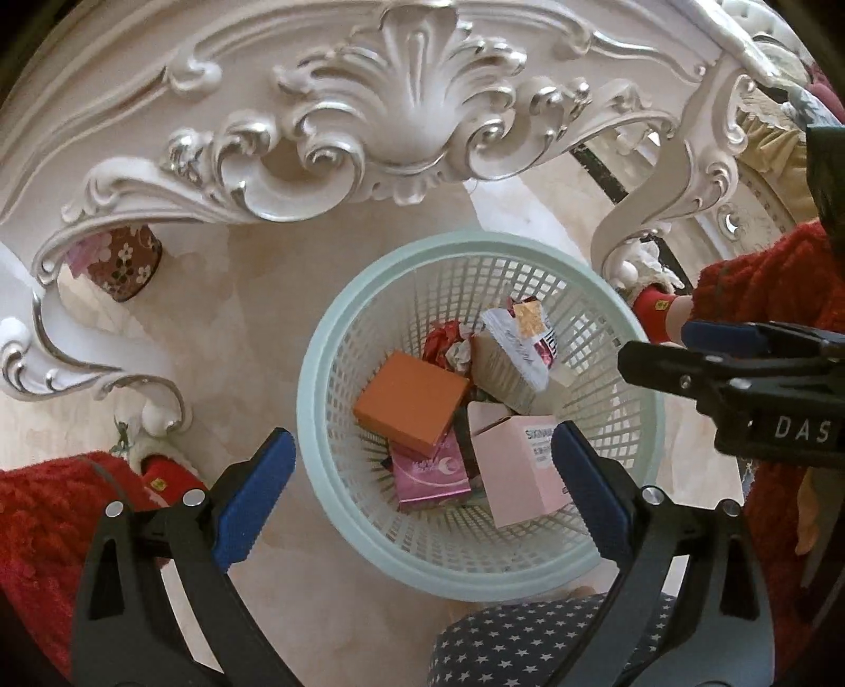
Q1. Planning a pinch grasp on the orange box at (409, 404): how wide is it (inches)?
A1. 2.8 inches

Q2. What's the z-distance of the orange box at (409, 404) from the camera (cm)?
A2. 25.1 centimeters

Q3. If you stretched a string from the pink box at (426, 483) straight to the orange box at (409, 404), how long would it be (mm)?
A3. 63 millimeters

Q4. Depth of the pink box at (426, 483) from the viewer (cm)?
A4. 23.0 centimeters

